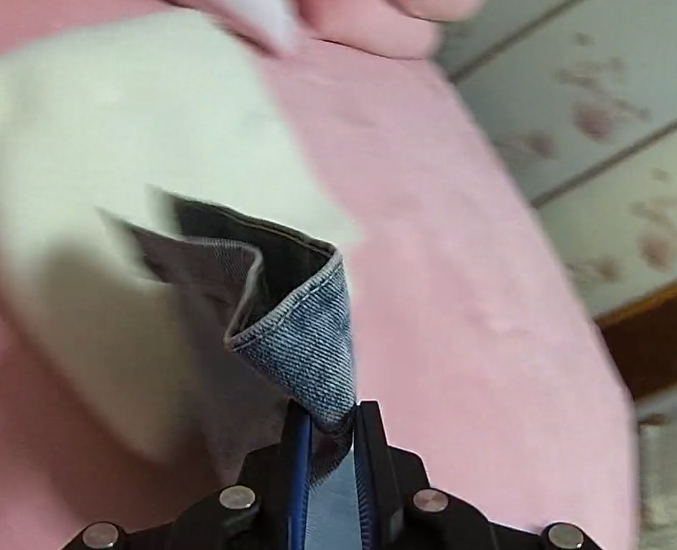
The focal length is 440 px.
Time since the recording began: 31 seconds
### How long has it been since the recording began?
It has been 31 seconds since the recording began.

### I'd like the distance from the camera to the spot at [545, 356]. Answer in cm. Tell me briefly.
81 cm.

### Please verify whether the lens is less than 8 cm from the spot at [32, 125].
no

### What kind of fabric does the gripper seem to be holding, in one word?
Denim

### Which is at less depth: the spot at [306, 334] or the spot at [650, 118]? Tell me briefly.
Looks like the spot at [306, 334].

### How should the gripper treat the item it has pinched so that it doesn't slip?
Keep a firm, steady grip.

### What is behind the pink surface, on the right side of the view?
Pale panels with a pinkish floral pattern are next to the pink surface.

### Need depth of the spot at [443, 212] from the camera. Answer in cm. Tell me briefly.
About 72 cm from the camera.

